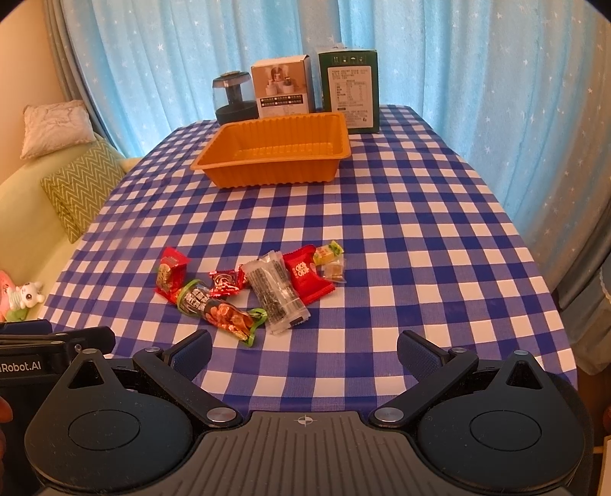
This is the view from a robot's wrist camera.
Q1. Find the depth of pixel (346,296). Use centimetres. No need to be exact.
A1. 32 cm

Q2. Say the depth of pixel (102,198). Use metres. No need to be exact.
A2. 1.09 m

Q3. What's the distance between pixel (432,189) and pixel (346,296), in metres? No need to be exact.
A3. 0.27 m

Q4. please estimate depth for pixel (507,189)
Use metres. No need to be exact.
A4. 0.83 m

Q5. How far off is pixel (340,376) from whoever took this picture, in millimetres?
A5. 257 mm

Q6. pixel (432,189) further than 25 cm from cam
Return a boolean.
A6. true

